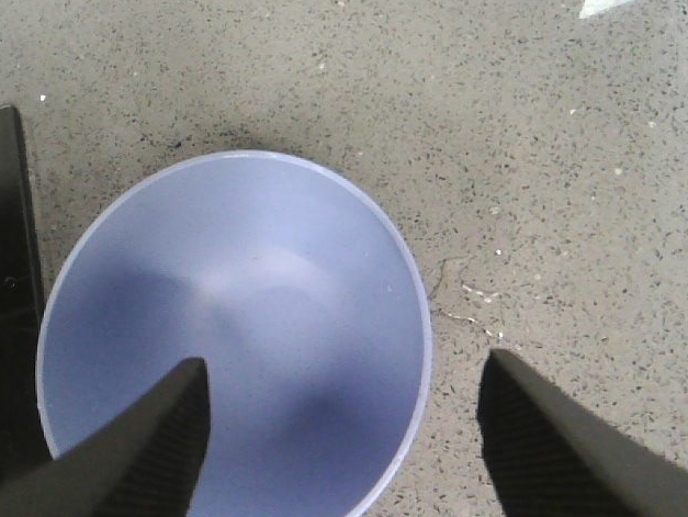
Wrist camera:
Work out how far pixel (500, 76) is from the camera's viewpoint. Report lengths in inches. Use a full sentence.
In this image, the depth of pixel (500, 76) is roughly 11.6 inches.
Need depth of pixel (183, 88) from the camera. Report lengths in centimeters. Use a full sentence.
Measured from the camera, pixel (183, 88) is 32.5 centimeters away.
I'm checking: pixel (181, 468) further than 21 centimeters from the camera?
No.
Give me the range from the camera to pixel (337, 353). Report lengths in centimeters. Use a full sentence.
Seen from the camera, pixel (337, 353) lies at a depth of 26.0 centimeters.
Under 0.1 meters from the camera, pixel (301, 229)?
No.
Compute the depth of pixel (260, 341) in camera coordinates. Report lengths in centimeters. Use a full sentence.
Pixel (260, 341) sits 27.2 centimeters from the camera.
